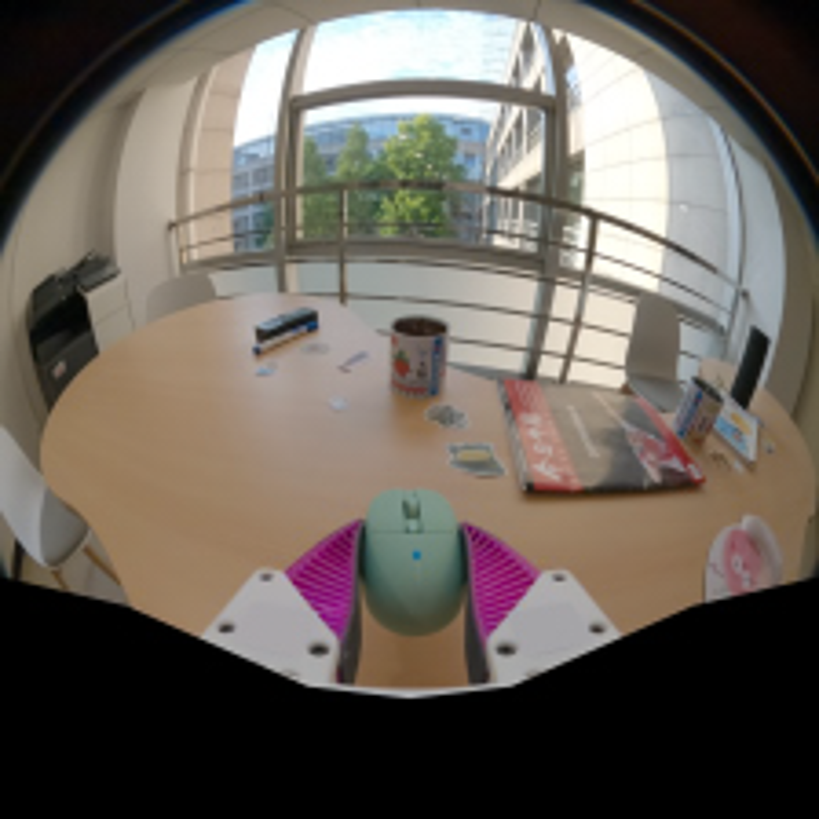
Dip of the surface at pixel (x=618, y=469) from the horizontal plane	1 degree
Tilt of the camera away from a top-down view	55 degrees
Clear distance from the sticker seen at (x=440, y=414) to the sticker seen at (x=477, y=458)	0.036 m
